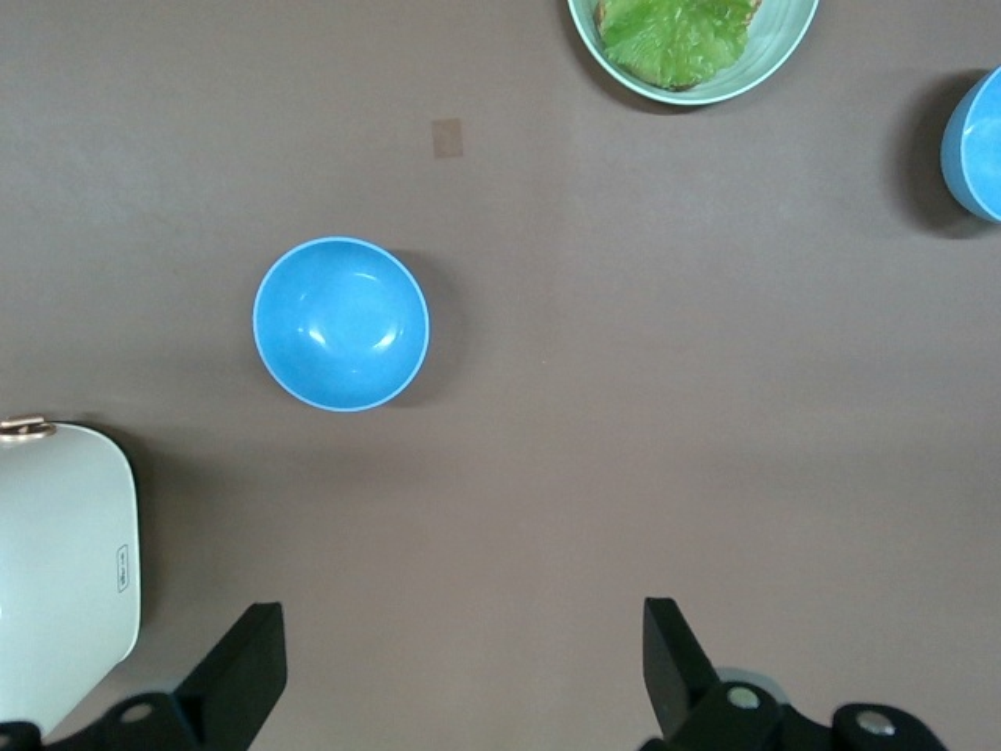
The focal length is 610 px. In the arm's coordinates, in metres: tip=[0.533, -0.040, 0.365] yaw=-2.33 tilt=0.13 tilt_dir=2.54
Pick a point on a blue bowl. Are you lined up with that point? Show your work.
Blue bowl: at (341, 324)
Going straight down, the gripper lands at: (484, 362)
Error right in the image ~ -0.119 m
Error up in the image ~ 0.037 m
Image right, in the arm's axes = (cos(yaw), sin(yaw)) = (cos(-2.33), sin(-2.33)) = (-0.688, -0.725)
Image up, in the arm's axes = (-sin(yaw), cos(yaw)) = (0.725, -0.688)
Move = error right * image right + error up * image up = -0.119 * (-0.688, -0.725) + 0.037 * (0.725, -0.688) = (0.109, 0.061) m
Goal = tip + move = (0.533, -0.040) + (0.109, 0.061) = (0.642, 0.021) m
Distance to move = sqrt(0.109**2 + 0.061**2) = 0.125 m
Lined up (within 0.02 m)? 0.125 >= 0.02, so no
